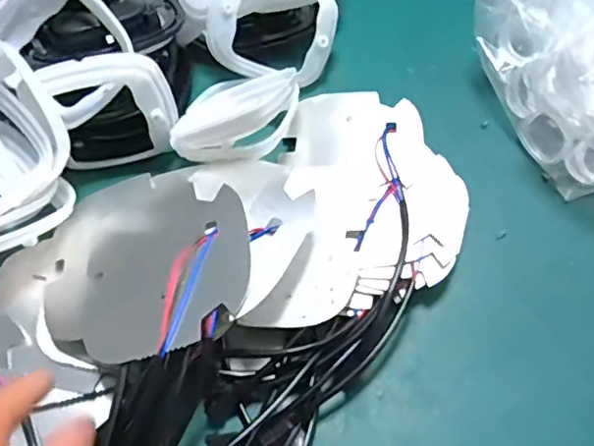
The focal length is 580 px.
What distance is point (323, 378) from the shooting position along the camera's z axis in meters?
0.363

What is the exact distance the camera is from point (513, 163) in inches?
17.54

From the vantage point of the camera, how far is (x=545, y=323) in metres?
0.387

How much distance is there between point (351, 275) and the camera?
1.221 ft

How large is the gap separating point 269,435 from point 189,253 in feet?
0.390

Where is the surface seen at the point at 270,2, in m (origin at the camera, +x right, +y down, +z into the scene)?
(-0.022, -0.187, 0.498)

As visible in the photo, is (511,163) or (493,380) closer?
(493,380)

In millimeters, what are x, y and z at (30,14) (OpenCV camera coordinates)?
(-199, -157, 449)

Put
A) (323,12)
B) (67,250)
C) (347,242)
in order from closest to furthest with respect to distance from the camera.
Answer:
(347,242) < (67,250) < (323,12)

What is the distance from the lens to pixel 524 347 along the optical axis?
38.1 centimetres

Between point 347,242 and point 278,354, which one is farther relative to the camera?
point 347,242

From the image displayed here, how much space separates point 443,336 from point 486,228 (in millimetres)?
88

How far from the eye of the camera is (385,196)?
1.354ft

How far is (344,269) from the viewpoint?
14.78 inches

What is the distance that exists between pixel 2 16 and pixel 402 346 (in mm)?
369

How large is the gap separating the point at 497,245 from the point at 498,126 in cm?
11.1

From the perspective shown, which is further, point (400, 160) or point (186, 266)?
point (400, 160)

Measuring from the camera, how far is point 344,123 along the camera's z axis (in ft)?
1.535

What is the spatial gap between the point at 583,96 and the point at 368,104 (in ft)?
0.535

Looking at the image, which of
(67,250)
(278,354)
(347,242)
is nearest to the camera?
(278,354)

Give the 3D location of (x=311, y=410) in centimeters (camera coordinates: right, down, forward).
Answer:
(0.9, 11.4, 35.7)

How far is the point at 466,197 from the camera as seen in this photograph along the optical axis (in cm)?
42.1

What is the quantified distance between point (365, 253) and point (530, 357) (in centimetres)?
12.9
